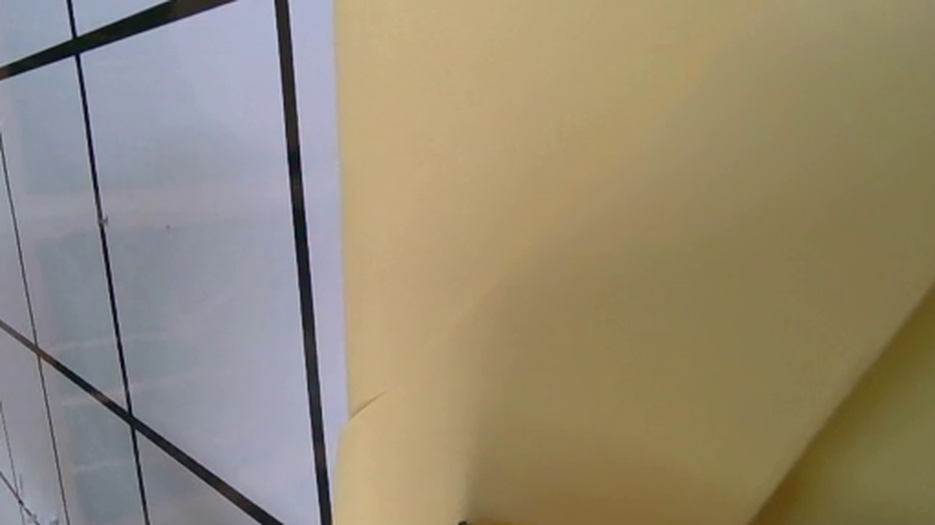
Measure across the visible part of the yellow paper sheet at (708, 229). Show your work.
Actual size ~ 2.8 cm
Endpoints: (621, 150), (863, 368)
Size in pixels = sqrt((863 - 621)**2 + (368 - 150)**2) = 326 px
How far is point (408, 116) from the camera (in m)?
0.09
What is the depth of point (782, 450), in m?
0.06
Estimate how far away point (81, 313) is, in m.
0.22
